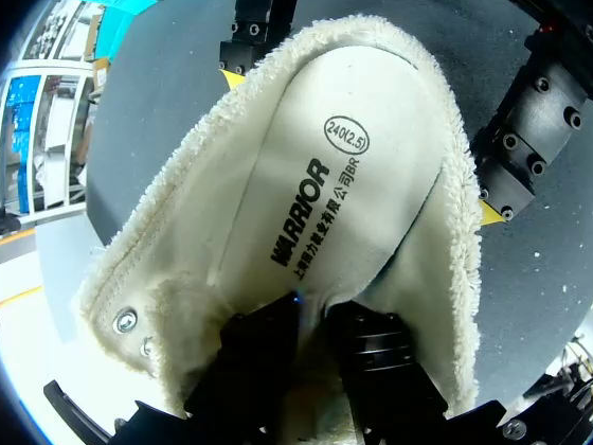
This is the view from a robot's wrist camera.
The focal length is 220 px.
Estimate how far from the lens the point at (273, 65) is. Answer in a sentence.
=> I'd say 0.059 m.
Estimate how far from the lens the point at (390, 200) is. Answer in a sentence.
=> I'd say 0.073 m.
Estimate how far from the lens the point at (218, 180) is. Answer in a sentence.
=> I'd say 0.078 m.
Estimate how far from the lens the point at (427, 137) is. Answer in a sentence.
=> I'd say 0.058 m.
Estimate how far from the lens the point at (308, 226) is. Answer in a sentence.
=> I'd say 0.091 m.
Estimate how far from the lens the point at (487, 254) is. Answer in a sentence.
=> I'd say 0.079 m.
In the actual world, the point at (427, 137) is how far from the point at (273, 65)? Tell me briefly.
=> Approximately 0.054 m.
